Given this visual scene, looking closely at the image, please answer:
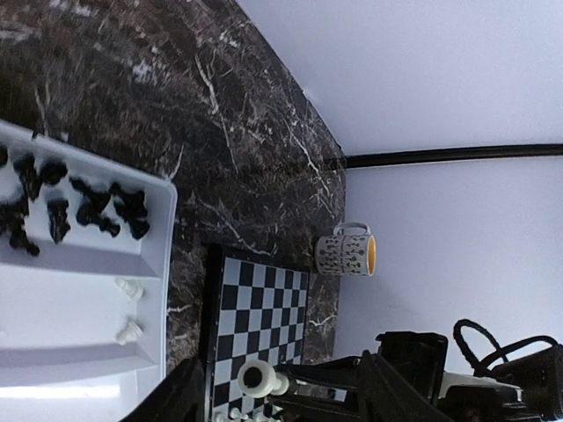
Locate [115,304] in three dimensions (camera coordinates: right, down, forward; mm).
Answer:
(-139, 81, 232)

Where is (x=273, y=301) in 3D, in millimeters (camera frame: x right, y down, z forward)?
(-1, 136, 449)

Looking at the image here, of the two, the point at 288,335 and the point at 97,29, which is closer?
the point at 97,29

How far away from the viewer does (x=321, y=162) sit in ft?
2.32

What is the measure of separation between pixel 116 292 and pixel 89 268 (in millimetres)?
35

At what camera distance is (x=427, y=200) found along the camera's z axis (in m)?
0.83

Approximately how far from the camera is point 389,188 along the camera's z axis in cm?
90.5

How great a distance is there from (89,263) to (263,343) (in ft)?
0.95

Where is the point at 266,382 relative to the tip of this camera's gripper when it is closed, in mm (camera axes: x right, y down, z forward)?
(-6, 31, 42)

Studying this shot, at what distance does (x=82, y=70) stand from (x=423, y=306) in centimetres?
88.3

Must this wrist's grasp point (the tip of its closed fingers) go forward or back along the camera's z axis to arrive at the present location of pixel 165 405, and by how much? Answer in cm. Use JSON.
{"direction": "back", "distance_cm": 2.9}

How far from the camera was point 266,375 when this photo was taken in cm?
13.6

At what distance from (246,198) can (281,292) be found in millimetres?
164

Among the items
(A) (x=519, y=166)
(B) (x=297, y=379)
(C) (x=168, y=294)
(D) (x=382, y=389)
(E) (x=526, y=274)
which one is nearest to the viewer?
(D) (x=382, y=389)

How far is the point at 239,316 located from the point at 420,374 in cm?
26.1

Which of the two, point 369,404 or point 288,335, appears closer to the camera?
point 369,404

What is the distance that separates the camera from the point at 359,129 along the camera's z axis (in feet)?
2.65

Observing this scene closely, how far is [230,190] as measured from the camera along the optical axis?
1.307ft

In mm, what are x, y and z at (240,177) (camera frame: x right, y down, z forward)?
(-47, -49, 417)

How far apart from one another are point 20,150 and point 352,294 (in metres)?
0.86

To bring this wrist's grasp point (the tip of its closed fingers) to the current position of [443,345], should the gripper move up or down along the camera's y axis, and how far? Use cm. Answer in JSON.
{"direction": "down", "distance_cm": 3.4}

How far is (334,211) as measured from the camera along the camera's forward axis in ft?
2.55

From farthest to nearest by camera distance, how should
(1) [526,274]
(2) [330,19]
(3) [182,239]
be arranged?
(1) [526,274] → (2) [330,19] → (3) [182,239]

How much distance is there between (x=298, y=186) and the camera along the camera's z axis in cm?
58.9

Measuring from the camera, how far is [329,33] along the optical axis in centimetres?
50.0

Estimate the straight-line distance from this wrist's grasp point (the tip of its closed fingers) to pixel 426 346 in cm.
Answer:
12.1

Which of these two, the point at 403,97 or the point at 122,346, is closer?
the point at 122,346
